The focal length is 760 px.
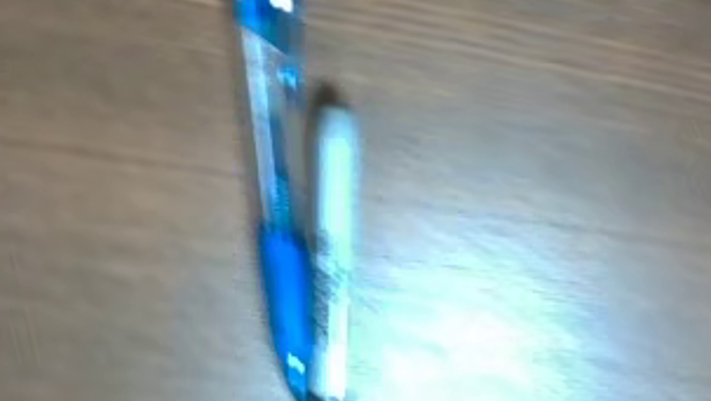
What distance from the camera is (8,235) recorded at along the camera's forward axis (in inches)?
7.89

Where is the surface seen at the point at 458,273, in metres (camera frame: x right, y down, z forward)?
(0.031, 0.022, 0.235)

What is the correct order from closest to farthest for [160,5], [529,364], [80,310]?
[160,5]
[80,310]
[529,364]

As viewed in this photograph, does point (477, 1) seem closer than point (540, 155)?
Yes

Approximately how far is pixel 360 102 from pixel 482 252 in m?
0.061

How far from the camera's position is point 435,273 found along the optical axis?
0.233 meters

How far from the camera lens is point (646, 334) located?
10.15 inches

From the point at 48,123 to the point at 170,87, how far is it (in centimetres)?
3.3

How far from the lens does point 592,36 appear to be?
21.7 cm

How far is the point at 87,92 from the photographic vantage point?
192 mm

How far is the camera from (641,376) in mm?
264

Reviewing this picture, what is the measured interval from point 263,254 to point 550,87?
9.4 centimetres

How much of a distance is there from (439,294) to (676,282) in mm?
79

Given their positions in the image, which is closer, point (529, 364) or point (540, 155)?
point (540, 155)

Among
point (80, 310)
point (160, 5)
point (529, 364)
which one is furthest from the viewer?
point (529, 364)

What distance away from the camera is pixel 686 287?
0.255m

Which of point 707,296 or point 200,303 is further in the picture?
point 707,296

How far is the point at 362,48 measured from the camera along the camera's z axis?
20.4 cm

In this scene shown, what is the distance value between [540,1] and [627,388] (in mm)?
136

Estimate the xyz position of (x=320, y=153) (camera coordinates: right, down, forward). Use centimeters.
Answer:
(-1.0, -1.3, 20.8)

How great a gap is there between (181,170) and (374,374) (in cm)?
9.0

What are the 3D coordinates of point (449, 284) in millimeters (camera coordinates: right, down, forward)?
(28, 26, 235)

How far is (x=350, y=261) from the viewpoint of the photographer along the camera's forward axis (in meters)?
0.223
